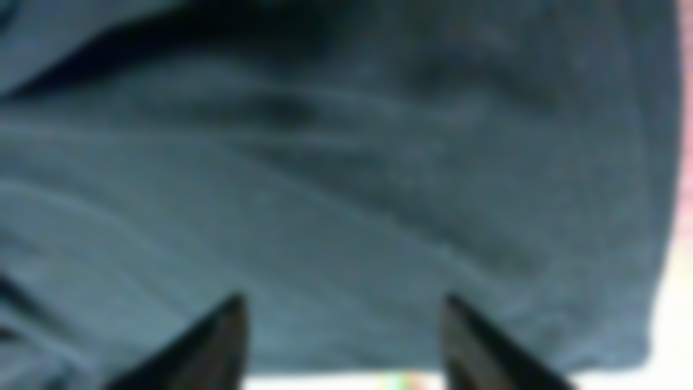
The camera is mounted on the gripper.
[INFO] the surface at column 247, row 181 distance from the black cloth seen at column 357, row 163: 48 mm
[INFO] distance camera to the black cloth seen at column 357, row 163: 130 mm
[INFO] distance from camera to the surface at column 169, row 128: 128 mm
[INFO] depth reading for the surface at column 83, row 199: 171 mm
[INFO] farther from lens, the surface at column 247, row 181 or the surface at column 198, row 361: the surface at column 247, row 181
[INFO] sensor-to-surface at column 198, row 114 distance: 123 mm
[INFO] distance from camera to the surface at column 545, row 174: 121 mm
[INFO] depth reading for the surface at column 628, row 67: 95 mm
